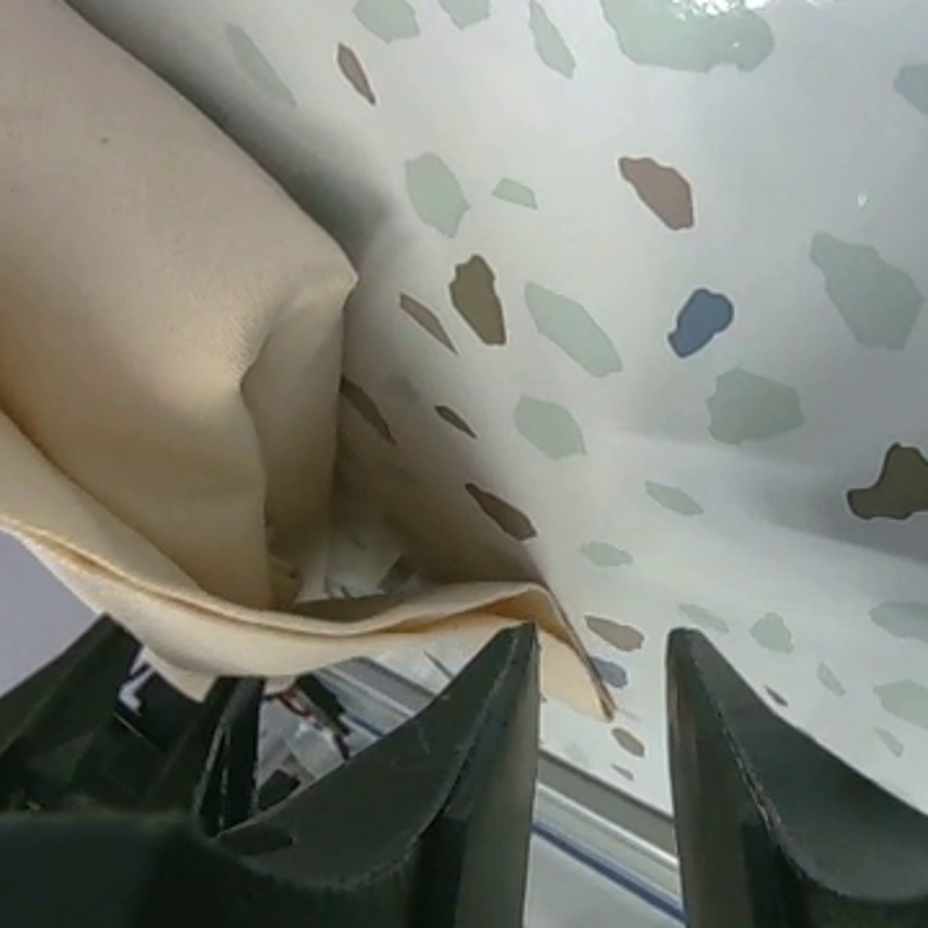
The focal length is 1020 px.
For alignment with the cloth at [47, 301], what lateral step should the arm take (mm)? Left by 84 mm
How far forward is the cloth at [47, 301], measured from the fingertips along where the gripper points (mm)? About 42 mm
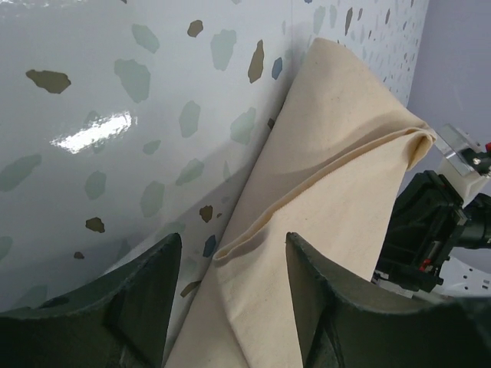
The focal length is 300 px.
For alignment with the cloth at [343, 143], what lateral step should the arm take (mm)? Right by 71 mm
How far forward is the cloth at [343, 143], measured from the fingertips along where the gripper points (mm)? About 74 mm
